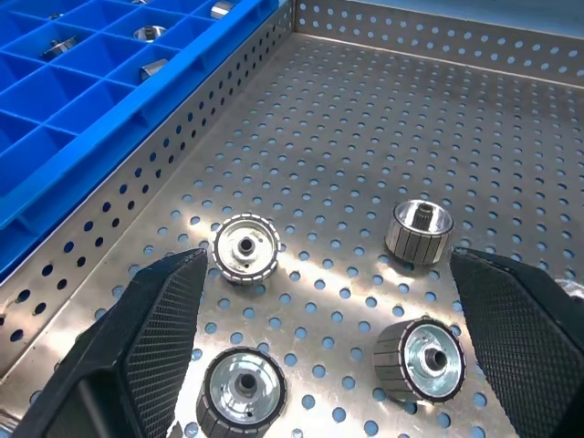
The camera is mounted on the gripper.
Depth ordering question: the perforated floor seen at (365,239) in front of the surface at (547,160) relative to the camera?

Yes.

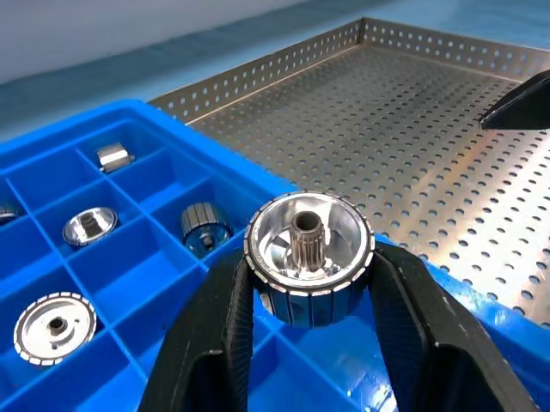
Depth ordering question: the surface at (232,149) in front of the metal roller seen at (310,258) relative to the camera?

No.

